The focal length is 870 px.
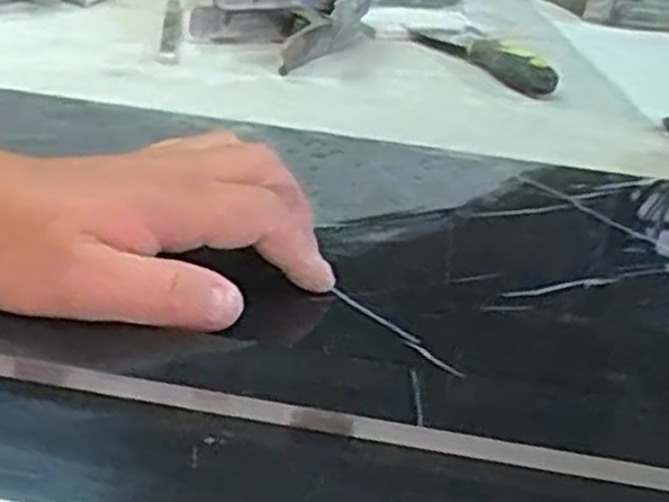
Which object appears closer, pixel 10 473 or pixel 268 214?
pixel 10 473

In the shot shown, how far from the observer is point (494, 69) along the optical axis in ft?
2.365

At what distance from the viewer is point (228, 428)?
0.931 ft

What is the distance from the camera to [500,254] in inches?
16.44

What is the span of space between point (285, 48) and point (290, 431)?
469mm

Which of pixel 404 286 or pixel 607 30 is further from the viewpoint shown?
pixel 607 30

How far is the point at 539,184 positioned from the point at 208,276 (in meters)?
0.246

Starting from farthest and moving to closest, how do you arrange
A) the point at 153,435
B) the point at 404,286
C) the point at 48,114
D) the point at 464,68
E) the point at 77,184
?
the point at 464,68, the point at 48,114, the point at 404,286, the point at 77,184, the point at 153,435

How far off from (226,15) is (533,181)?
1.083 ft

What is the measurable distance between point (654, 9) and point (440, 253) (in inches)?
25.86

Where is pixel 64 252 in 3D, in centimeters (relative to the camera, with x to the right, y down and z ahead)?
(-9.3, 0.1, 29.6)

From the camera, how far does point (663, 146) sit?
60.4cm

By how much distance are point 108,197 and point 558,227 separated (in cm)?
24.0

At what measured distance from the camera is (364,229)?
0.418m

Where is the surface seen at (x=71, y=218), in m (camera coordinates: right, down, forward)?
(-0.093, -0.011, 0.304)

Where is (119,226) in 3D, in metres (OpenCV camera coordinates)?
(-0.077, -0.009, 0.309)

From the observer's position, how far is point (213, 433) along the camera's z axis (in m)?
0.282

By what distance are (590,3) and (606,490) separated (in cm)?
79.7

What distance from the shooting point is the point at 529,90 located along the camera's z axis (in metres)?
0.686

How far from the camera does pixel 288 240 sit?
1.129 ft

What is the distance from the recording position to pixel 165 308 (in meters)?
0.306

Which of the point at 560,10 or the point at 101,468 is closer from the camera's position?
the point at 101,468

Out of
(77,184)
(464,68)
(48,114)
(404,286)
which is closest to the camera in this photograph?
(77,184)
